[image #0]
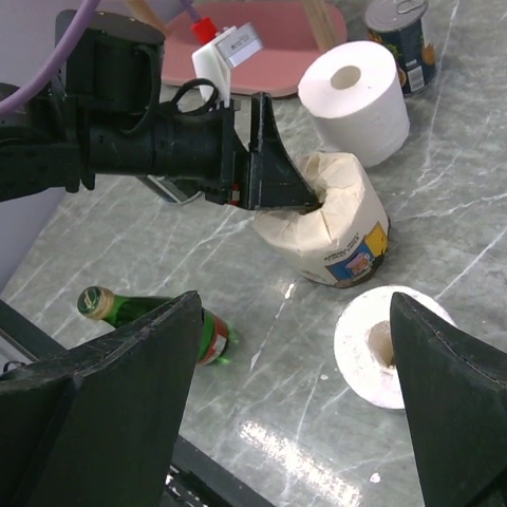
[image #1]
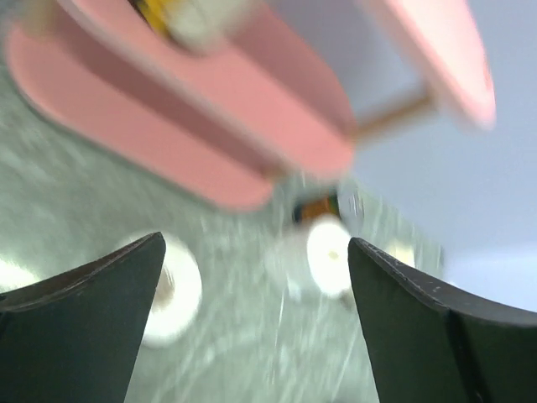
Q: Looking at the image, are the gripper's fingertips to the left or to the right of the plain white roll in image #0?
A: left
